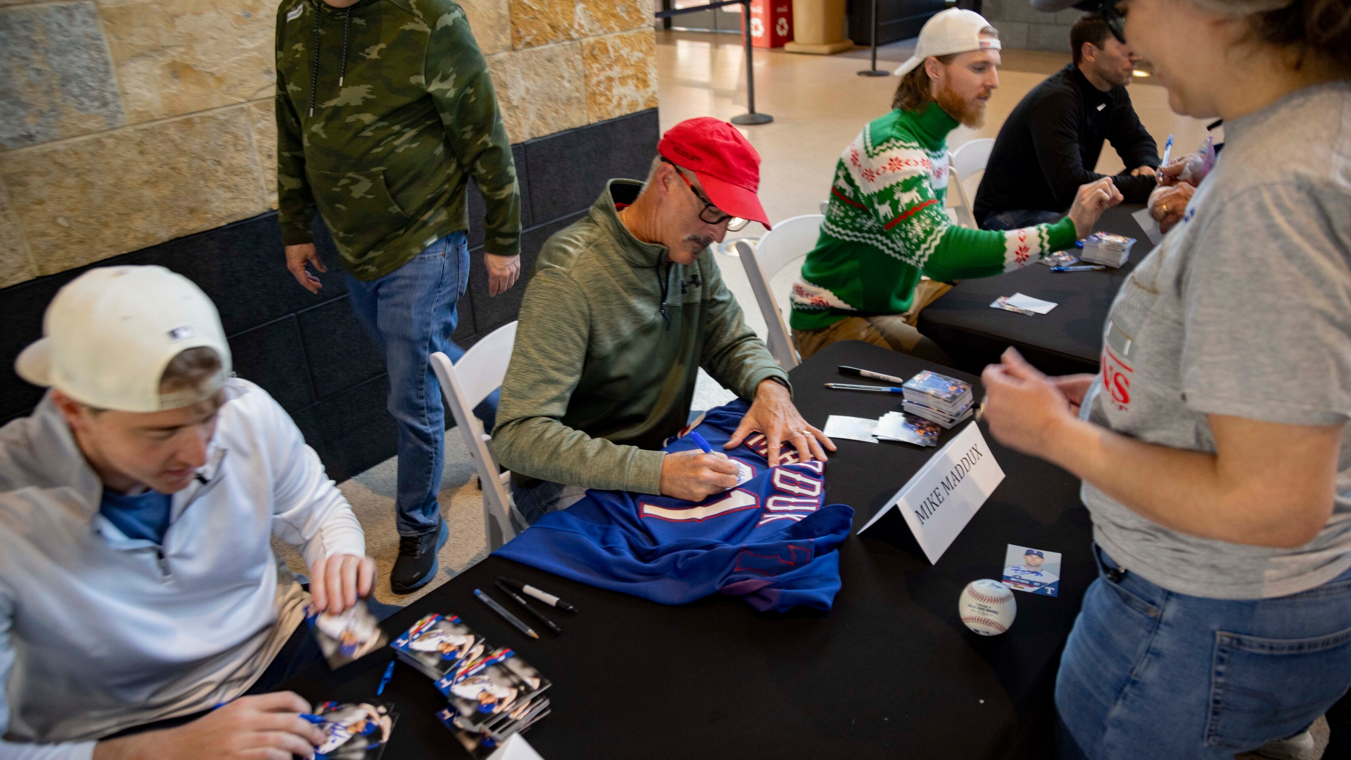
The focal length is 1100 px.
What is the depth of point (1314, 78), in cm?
104.9
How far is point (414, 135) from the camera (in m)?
2.538
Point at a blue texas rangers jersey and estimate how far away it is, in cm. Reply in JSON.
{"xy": [703, 536], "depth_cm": 163.3}
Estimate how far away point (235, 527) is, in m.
1.571
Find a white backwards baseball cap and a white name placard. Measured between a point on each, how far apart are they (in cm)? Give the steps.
White backwards baseball cap: pixel (123, 337), depth ≈ 129.9 cm
White name placard: pixel (947, 491), depth ≈ 165.5 cm
Gap across the image ≈ 108.3 cm
Depth gap = 165.5 - 129.9 = 35.6 cm
Straight-line distance = √(gap across the image² + depth gap²) = √(108.3² + 35.6²) = 114.0 cm
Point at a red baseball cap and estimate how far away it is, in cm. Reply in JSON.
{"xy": [717, 164], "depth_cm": 186.6}
